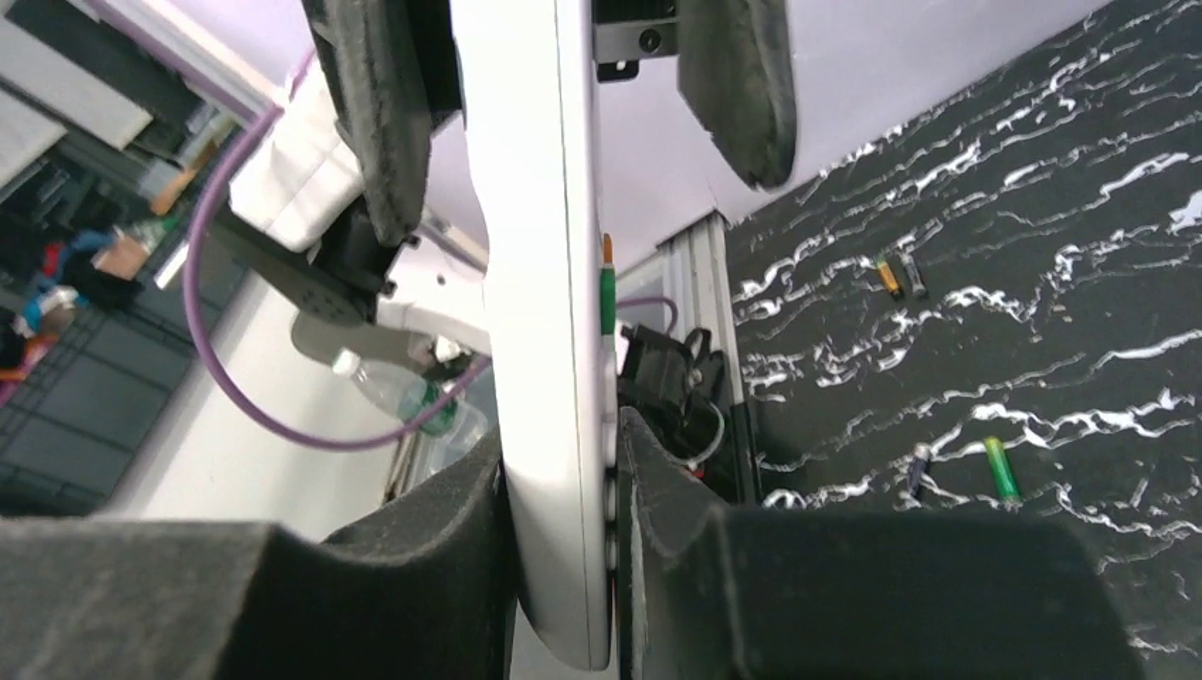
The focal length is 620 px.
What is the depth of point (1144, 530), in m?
0.35
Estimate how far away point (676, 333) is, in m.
0.72
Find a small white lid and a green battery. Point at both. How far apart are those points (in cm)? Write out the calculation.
Small white lid: pixel (347, 360), depth ≈ 77.1 cm
Green battery: pixel (1008, 489), depth ≈ 39.5 cm
Difference across the image ≈ 58.8 cm
Depth difference = 77.1 - 39.5 = 37.6 cm
Straight-line distance = sqrt(difference across the image^2 + depth difference^2) = sqrt(58.8^2 + 37.6^2) = 69.8 cm
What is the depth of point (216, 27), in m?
0.61
